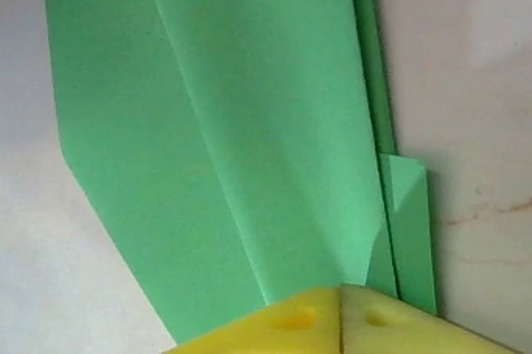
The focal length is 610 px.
In the gripper's forward direction, the gap from the tips to the paper seen at column 231, row 87 measures 0.03 m.
Compared with the jaws, the paper seen at column 231, row 87 is off to the left.
The up/down offset of the paper seen at column 231, row 87 from the tool axis, in the gripper's frame, is 0.03 m up.
